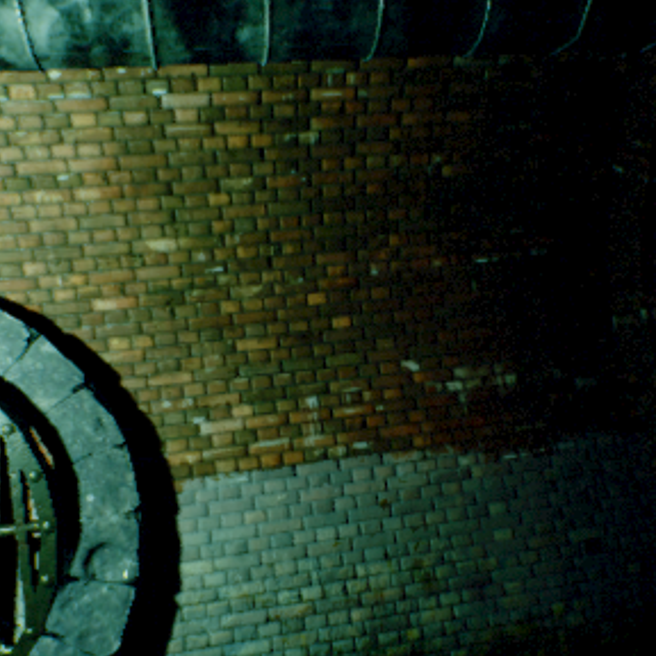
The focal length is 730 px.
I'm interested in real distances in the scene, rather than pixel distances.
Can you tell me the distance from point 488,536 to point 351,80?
3.22 meters

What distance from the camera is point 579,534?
515cm

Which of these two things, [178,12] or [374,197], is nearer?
[178,12]

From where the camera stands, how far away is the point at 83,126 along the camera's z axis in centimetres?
466

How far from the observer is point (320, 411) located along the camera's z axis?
204 inches

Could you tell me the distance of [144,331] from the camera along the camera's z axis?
509 cm

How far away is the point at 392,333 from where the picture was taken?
17.6ft

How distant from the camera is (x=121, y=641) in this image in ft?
14.3

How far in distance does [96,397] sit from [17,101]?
1.85 metres

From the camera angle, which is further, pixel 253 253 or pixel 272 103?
pixel 253 253

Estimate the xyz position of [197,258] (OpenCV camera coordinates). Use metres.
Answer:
(-0.91, -0.46, 5.11)

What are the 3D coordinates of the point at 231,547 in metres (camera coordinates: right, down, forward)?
(-0.65, 1.49, 4.81)

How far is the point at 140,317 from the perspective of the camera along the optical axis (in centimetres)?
509

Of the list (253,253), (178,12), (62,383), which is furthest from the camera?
(253,253)

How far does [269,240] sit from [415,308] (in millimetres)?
1182

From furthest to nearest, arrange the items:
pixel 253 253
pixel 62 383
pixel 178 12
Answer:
pixel 253 253 → pixel 62 383 → pixel 178 12

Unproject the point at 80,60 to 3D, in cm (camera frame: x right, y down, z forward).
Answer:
(-107, -115, 328)

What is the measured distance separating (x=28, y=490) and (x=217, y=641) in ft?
5.04

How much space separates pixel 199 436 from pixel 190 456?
0.50ft

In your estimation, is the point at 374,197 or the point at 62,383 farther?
the point at 374,197

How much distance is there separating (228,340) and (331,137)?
156 centimetres

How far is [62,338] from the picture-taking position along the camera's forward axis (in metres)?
5.00

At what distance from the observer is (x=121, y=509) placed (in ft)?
14.9
